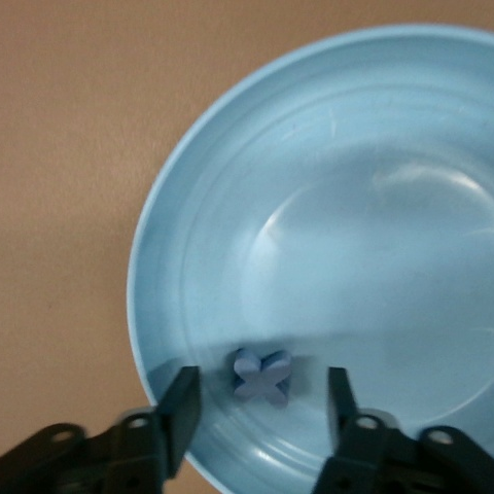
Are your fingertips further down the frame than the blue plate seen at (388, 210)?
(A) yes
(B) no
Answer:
(A)
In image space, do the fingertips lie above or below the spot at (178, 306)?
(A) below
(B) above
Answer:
(A)
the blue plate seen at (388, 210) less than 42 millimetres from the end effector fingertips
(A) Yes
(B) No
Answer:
(B)
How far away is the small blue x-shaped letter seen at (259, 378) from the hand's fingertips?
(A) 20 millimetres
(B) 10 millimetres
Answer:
(B)
